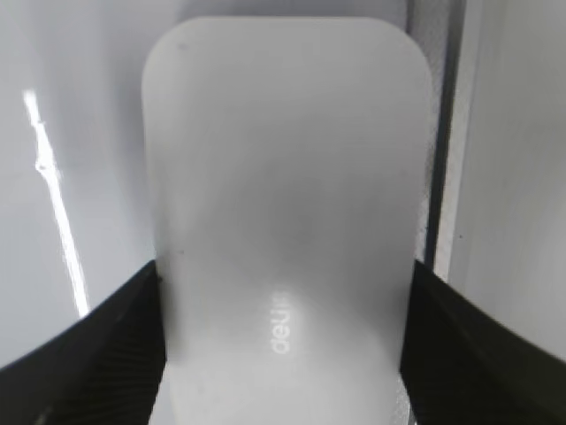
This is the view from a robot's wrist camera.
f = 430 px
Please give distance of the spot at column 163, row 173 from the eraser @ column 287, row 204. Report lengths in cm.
~2.8 cm
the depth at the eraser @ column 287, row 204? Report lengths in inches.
~3.7 in
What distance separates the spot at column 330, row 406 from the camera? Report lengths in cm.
~11.2 cm
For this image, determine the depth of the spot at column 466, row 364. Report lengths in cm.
~7.5 cm
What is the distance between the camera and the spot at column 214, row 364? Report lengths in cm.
~10.9 cm
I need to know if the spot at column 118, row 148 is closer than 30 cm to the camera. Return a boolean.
true
